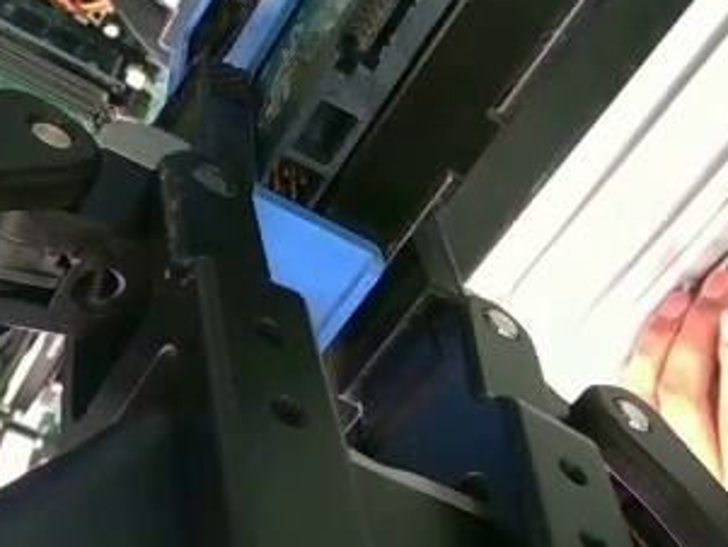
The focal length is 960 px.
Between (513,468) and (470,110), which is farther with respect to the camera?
(470,110)

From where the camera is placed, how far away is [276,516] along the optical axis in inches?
2.75

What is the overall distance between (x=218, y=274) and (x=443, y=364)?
0.131ft

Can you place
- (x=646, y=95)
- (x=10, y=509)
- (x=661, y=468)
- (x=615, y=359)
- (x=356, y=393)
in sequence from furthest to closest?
(x=615, y=359) → (x=646, y=95) → (x=356, y=393) → (x=661, y=468) → (x=10, y=509)

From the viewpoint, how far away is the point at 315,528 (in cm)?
7.1

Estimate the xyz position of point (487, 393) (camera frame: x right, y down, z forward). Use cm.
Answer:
(1.4, 1.3, 11.2)

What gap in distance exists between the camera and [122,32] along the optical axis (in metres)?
0.371

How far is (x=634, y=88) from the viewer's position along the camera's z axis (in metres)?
0.428

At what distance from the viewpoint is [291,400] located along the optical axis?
8.2 centimetres

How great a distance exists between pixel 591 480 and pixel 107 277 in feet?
0.181

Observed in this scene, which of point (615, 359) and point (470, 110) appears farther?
point (615, 359)

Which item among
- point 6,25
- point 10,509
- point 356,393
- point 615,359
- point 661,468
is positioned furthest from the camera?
point 615,359

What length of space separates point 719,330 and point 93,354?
39.8 centimetres

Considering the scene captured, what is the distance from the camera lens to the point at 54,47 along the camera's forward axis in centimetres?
35.3

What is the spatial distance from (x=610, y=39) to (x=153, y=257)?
15.7 centimetres

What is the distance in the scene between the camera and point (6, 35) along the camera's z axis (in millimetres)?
356

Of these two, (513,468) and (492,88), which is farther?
(492,88)

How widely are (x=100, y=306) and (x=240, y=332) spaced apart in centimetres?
2.7

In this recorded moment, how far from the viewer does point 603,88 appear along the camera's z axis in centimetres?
23.5

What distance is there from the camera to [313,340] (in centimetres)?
9.3

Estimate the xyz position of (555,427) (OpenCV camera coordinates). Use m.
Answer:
(0.019, 0.016, 0.104)

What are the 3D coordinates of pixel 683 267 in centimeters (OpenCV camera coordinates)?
(15.0, -0.4, 47.9)
